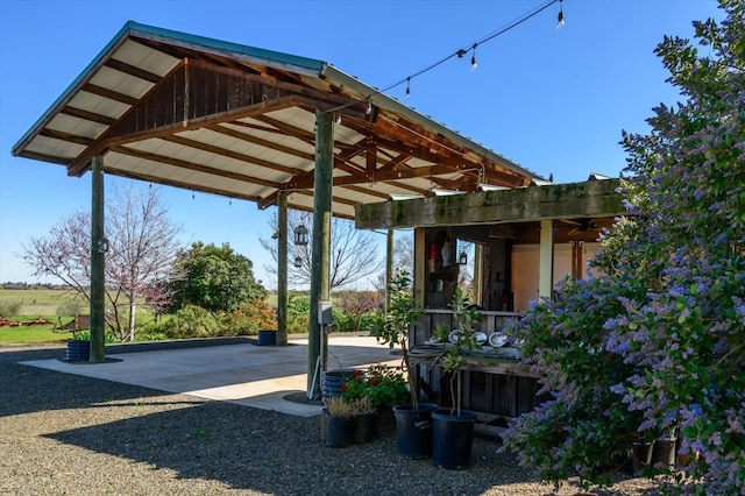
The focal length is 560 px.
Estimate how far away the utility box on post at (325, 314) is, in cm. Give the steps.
Endpoints: (325, 301), (325, 325)
Physical size ≈ 30.6 cm
Apparent size = 325 - 301 = 24 px
Distance = focal length · physical size / apparent size = 560 · 30.6 / 24 = 714.0 cm
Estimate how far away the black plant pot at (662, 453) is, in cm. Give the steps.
Endpoints: (664, 437), (664, 466)
Physical size ≈ 23.6 cm
Apparent size = 466 - 437 = 29 px
Distance = focal length · physical size / apparent size = 560 · 23.6 / 29 = 455.7 cm
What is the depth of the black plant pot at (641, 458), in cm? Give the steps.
Endpoints: (641, 443), (641, 475)
Physical size ≈ 25.8 cm
Apparent size = 475 - 443 = 32 px
Distance = focal length · physical size / apparent size = 560 · 25.8 / 32 = 451.5 cm
